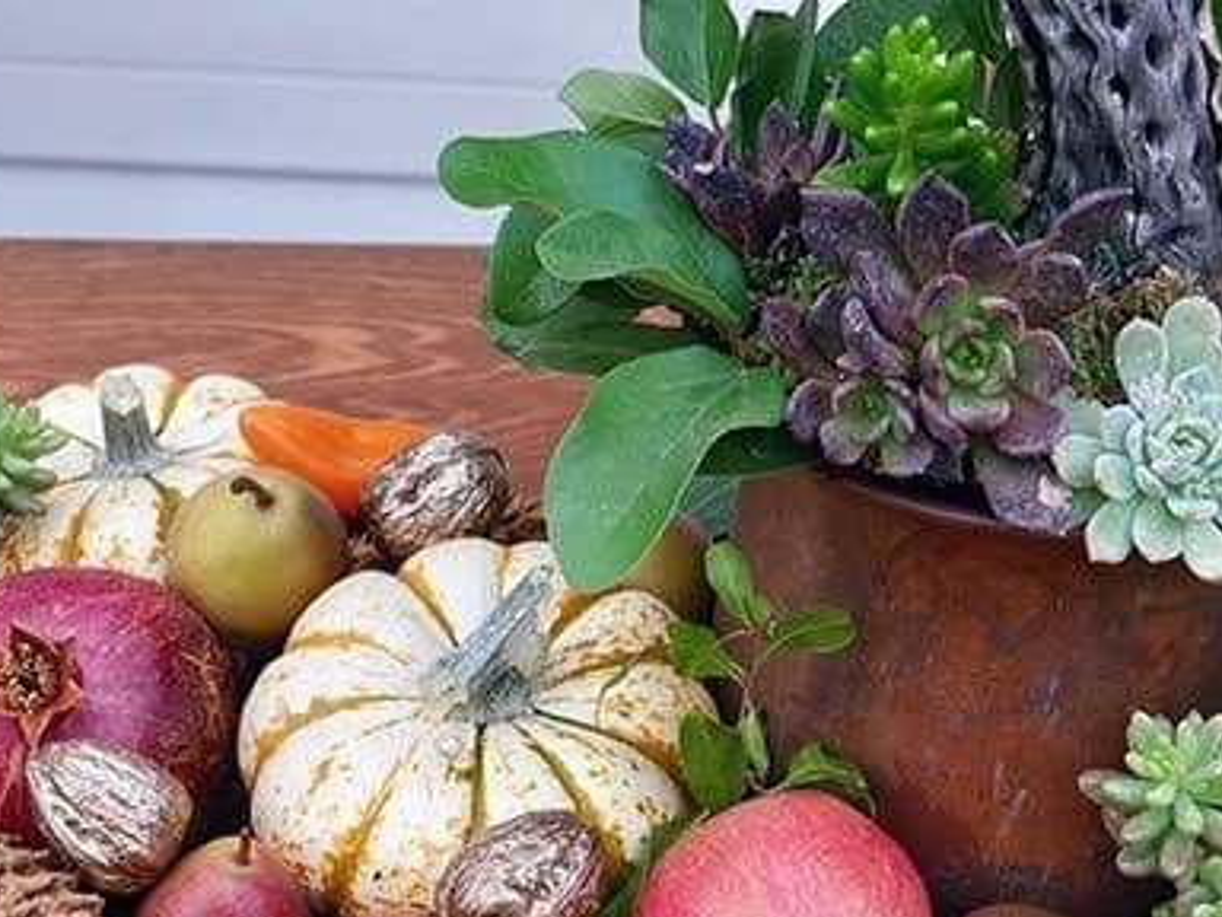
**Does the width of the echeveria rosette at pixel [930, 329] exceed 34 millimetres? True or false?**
True.

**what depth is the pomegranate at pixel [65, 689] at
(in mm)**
983

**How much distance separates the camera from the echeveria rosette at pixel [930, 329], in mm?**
892

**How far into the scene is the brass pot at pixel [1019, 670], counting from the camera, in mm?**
933

